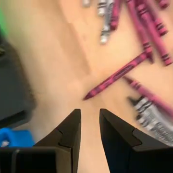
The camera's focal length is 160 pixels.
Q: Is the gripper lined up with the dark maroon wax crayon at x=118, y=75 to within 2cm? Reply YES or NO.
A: NO.
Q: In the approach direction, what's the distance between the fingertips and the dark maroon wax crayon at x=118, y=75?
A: 0.086m or so.
